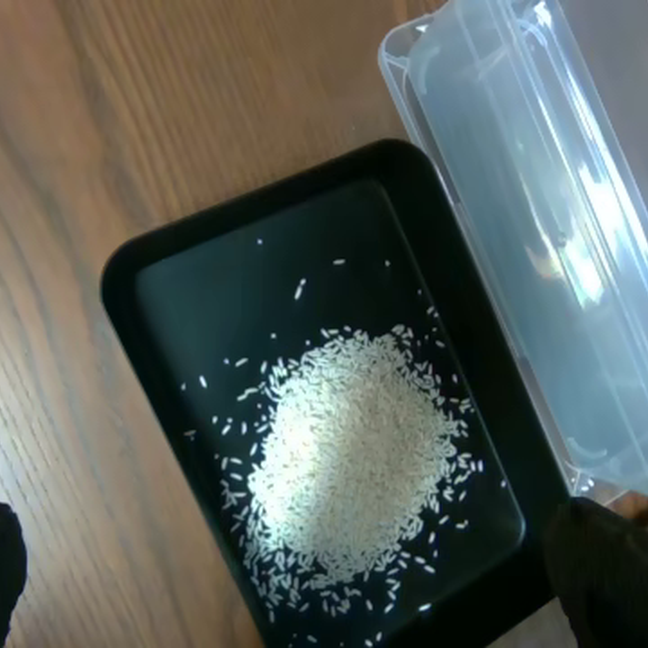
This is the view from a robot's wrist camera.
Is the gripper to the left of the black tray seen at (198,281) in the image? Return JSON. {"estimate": false}
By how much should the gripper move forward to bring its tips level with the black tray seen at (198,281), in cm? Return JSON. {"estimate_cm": 21.9}
